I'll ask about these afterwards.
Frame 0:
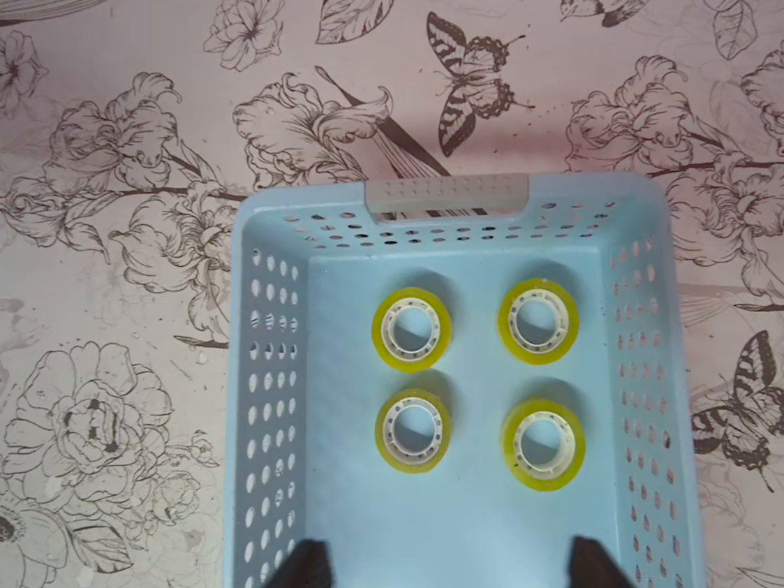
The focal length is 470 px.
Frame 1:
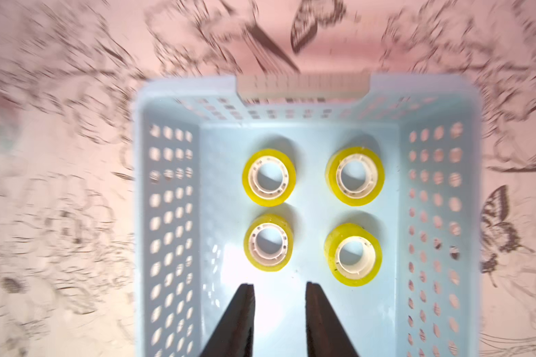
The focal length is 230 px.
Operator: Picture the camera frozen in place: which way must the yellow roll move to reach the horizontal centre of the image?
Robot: left
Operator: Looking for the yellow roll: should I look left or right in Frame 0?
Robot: right
